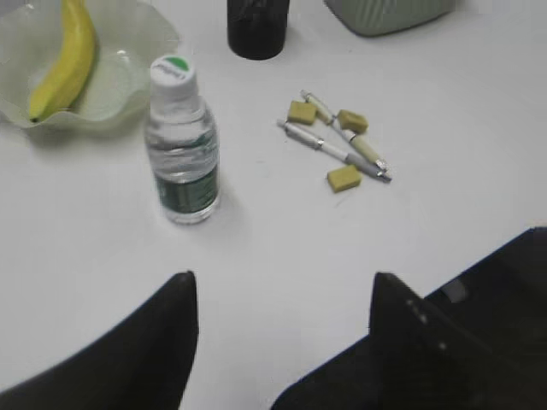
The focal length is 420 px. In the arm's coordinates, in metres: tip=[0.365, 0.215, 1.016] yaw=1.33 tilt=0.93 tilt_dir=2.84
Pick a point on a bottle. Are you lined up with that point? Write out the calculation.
Bottle: pixel (181, 145)
Where the gripper would land if it went straight down: (251, 404)
Offset right in the image: about -0.062 m
Offset up in the image: about 0.162 m
Image right, in the arm's axes = (cos(yaw), sin(yaw)) = (cos(1.33), sin(1.33)) = (0.238, 0.971)
Image up, in the arm's axes = (-sin(yaw), cos(yaw)) = (-0.971, 0.238)
Move = offset right * image right + offset up * image up = -0.062 * (0.238, 0.971) + 0.162 * (-0.971, 0.238) = (-0.172, -0.022) m
Target = tip + move = (0.365, 0.215) + (-0.172, -0.022) = (0.193, 0.193) m
Distance to move = sqrt((-0.172)^2 + (-0.022)^2) = 0.173 m
Lined up (within 0.02 m)? 0.173 >= 0.02, so no
